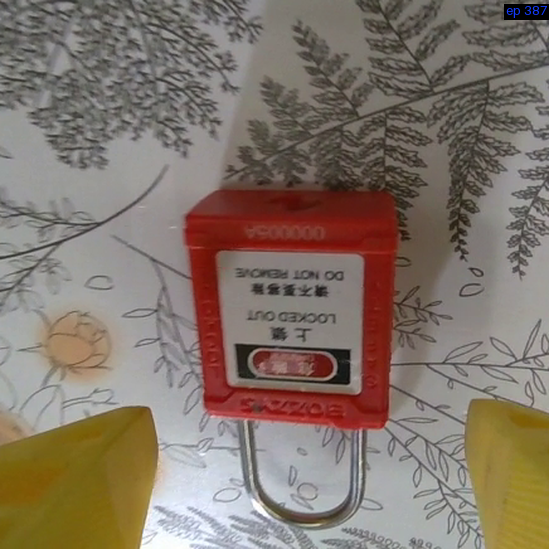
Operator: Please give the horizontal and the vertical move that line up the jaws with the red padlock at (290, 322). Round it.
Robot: left 0 cm, up 2 cm
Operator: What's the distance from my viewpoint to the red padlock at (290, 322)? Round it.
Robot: 9 cm
